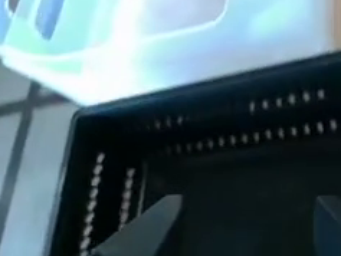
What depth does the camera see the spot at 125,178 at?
0.279 m
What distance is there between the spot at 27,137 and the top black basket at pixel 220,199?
2.012 m
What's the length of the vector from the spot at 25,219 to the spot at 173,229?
1.963 m
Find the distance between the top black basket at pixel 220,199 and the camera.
0.260 m
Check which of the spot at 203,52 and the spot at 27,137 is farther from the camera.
the spot at 27,137
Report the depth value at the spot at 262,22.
0.225 m
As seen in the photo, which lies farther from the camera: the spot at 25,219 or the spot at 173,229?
the spot at 25,219
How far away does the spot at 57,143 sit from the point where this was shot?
2.038 m
